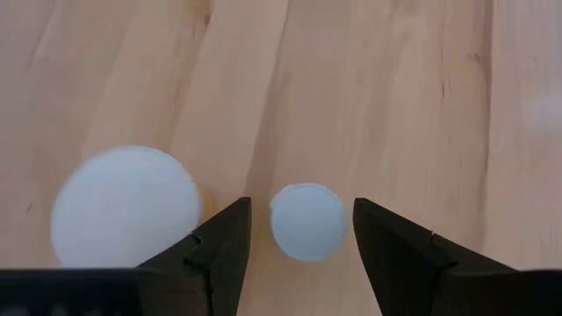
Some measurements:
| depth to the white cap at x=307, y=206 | 4 in |
